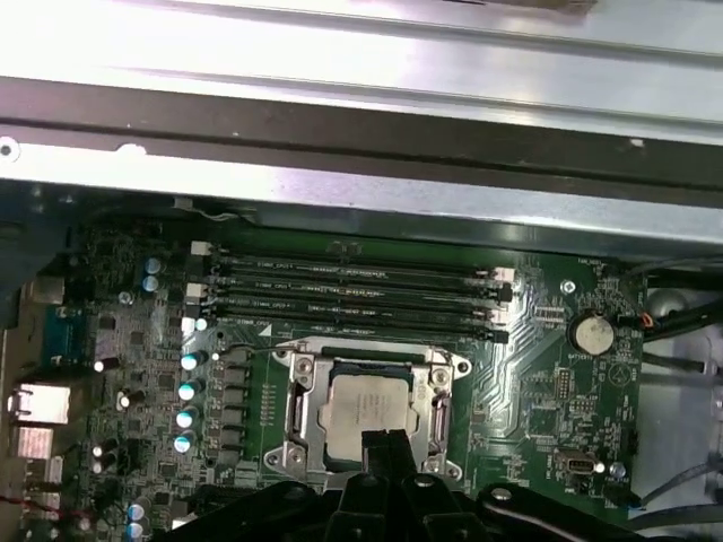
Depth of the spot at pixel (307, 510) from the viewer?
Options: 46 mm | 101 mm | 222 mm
101 mm

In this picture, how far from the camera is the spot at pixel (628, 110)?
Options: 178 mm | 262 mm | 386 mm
262 mm

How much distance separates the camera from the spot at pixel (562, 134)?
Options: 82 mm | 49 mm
82 mm

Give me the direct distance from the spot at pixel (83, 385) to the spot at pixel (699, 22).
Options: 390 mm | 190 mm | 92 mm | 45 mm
390 mm

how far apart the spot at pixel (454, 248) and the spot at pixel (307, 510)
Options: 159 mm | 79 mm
159 mm

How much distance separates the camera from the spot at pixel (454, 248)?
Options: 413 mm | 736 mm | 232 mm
232 mm

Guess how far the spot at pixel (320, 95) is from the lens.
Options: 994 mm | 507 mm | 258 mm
258 mm

